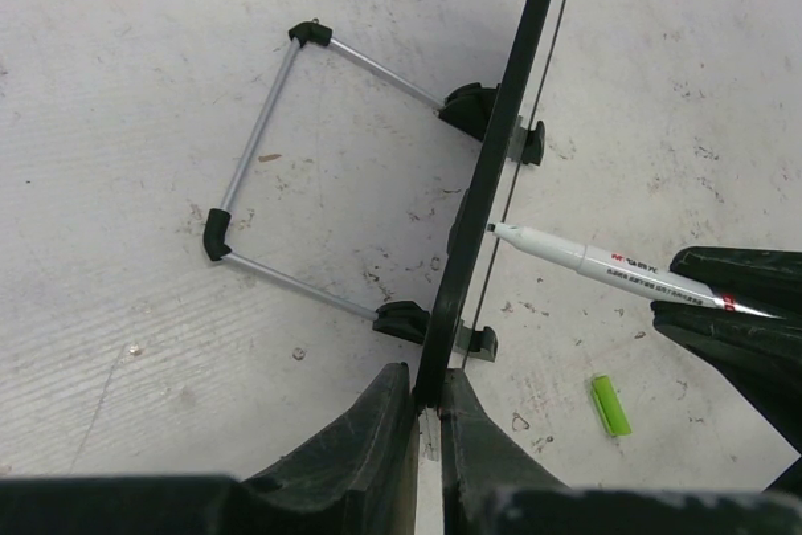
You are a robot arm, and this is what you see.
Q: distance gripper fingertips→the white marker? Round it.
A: 7cm.
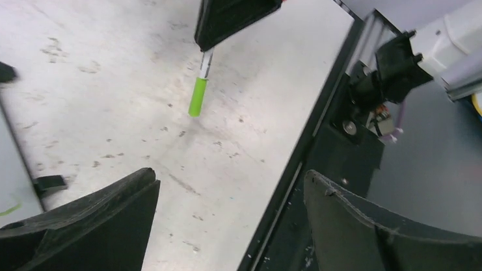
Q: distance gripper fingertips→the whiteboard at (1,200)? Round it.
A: 21cm.
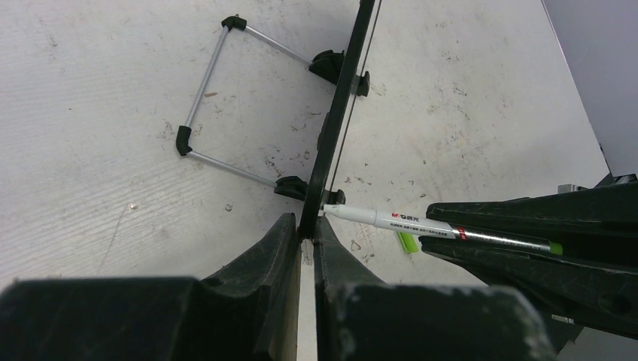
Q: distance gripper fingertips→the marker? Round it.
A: 6cm.
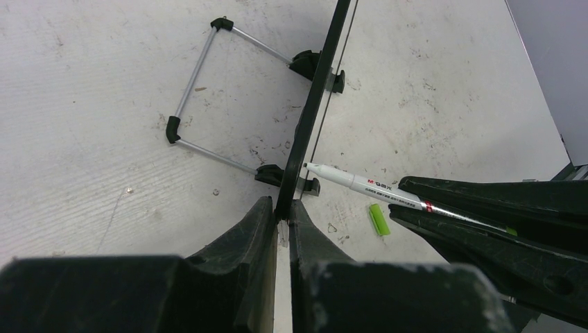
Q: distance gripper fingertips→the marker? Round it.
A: 6cm.
